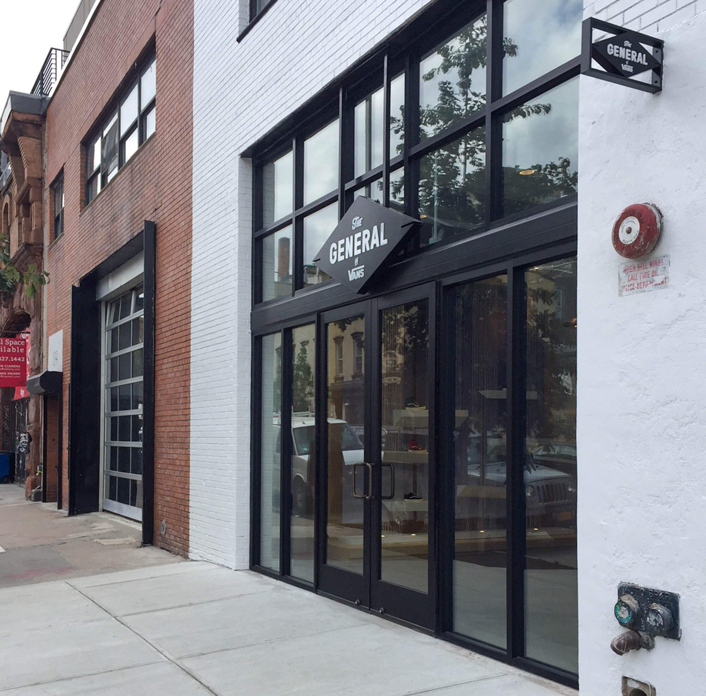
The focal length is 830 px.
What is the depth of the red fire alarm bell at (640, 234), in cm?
416.0
